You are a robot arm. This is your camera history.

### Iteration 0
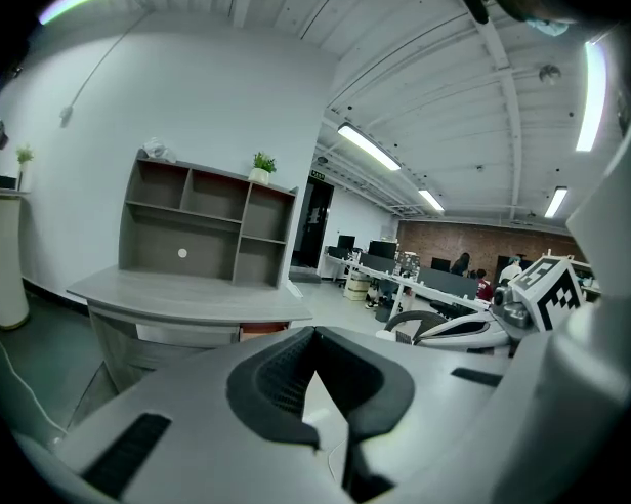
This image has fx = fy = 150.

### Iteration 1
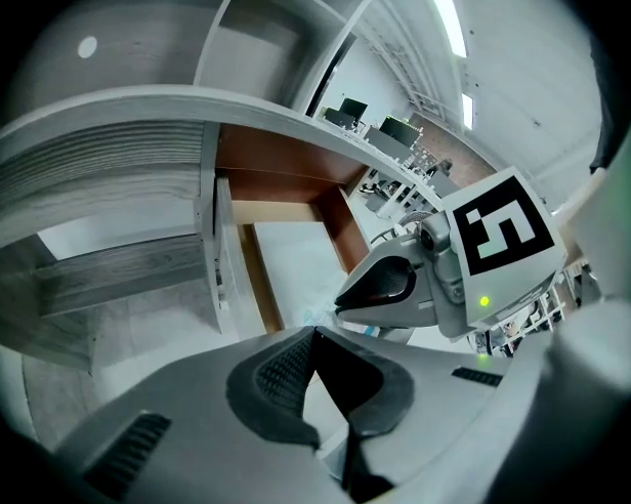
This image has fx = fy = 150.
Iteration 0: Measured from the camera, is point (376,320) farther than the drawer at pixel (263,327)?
Yes.
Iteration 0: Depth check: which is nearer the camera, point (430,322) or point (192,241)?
Point (192,241).
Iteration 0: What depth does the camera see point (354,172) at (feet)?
Approx. 10 ft.
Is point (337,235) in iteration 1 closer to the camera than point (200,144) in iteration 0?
Yes.
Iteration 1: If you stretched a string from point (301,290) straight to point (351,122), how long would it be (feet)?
Approx. 10 ft.
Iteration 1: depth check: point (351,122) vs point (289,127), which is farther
Point (351,122).
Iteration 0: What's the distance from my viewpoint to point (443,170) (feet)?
Approx. 8 ft.
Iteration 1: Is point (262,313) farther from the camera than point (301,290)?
No.
